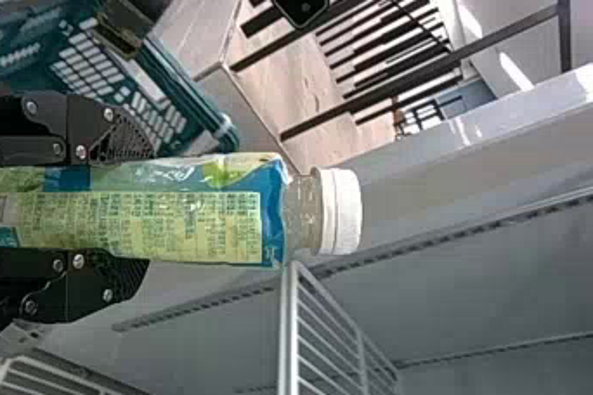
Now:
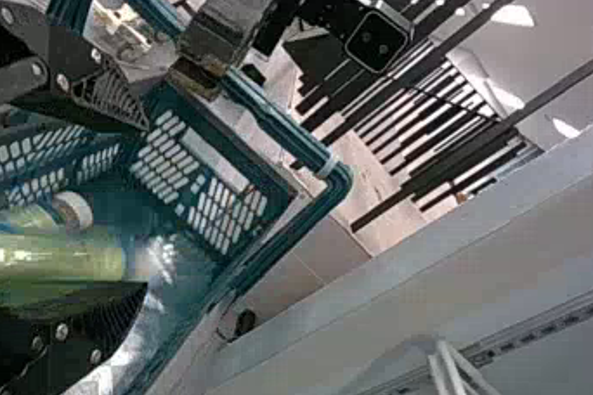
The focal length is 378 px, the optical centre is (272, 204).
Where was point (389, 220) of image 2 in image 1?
[321, 133]
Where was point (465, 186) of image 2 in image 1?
[406, 104]
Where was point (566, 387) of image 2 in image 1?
[376, 295]
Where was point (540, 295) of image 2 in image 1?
[365, 239]
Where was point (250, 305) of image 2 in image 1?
hidden
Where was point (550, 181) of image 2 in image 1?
[386, 164]
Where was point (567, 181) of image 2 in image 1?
[394, 167]
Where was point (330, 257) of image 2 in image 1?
hidden
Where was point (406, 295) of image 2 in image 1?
hidden
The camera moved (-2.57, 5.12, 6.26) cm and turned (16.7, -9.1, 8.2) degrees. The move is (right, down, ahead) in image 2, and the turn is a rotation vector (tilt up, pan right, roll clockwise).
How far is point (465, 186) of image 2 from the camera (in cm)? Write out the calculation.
Same point in image 1: (406, 104)
Lens distortion: small
Corrected for the turn = (406, 104) rotated by (-16.7, 9.1, -8.2) degrees = (462, 191)
Parallax in y = 191 − 186 = 5 px, too small to triangulate
Depth by eye ≈ 415.8 cm
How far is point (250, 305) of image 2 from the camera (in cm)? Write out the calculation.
Same point in image 1: hidden, so can't triangulate
Depth by eye ≈ 125.4 cm
